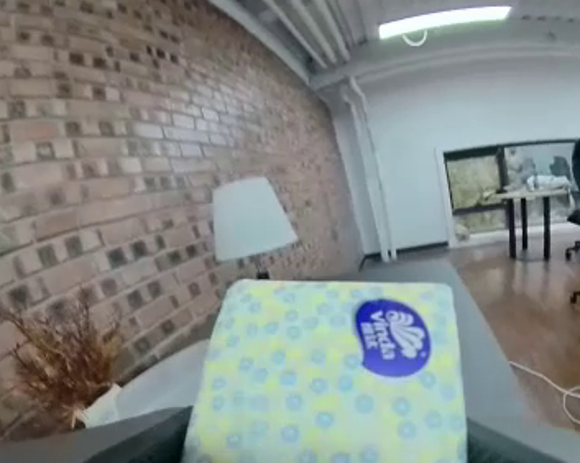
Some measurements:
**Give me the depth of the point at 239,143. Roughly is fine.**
129 cm

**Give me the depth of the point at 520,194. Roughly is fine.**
194 cm

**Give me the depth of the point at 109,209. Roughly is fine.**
62 cm

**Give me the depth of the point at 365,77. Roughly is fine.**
286 cm

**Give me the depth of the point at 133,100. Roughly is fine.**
76 cm

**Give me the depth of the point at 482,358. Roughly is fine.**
27 cm

